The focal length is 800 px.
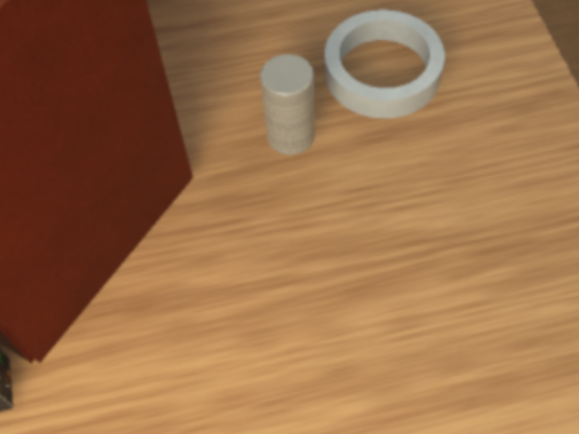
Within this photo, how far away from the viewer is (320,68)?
0.691 meters

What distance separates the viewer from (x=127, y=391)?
0.548m

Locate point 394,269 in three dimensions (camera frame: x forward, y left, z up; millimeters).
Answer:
(587, -78, -39)

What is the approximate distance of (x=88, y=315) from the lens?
579 millimetres

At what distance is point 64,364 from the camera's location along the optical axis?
1.839 ft

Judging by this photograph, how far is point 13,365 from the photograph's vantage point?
0.562 meters

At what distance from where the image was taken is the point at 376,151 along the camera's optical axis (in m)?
0.643

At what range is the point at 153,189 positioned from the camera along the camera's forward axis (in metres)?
0.589

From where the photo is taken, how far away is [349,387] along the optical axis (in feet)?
1.779
